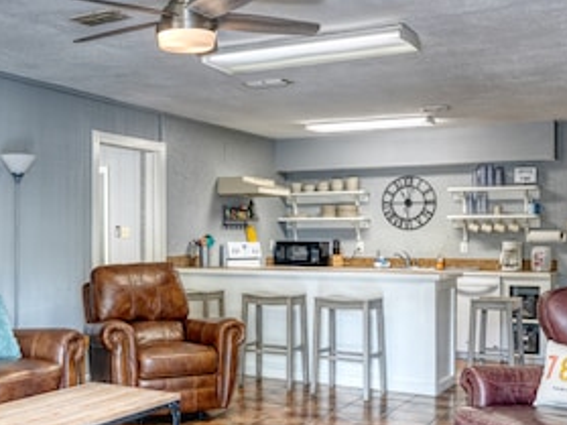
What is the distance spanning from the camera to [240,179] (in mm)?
8171

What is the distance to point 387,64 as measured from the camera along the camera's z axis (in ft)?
17.5

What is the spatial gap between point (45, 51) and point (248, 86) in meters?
1.73

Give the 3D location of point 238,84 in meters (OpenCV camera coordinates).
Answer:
(-0.35, -0.97, 5.86)

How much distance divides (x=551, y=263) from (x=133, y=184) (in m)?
4.43

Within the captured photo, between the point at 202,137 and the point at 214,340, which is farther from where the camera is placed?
the point at 202,137

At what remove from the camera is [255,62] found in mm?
4665

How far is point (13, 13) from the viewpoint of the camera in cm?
387

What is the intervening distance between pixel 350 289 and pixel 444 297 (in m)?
0.73

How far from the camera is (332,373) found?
6340 mm

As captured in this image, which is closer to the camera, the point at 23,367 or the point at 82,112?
the point at 23,367

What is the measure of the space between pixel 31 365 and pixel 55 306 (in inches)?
64.7

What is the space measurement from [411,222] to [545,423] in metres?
6.21

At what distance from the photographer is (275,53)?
4.55 meters

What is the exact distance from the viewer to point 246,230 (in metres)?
8.90

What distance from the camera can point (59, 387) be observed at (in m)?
4.35

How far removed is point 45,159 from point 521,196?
5374 millimetres

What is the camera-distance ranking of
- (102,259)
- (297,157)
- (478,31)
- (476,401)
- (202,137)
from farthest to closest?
(297,157), (202,137), (102,259), (478,31), (476,401)

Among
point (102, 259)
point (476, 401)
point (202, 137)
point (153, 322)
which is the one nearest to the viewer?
point (476, 401)

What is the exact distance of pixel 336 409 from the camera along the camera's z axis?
555 centimetres

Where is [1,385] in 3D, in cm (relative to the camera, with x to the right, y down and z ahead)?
(-152, 93, 391)

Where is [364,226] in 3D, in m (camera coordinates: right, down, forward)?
(0.95, 0.18, 9.52)

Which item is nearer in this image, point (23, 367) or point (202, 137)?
point (23, 367)
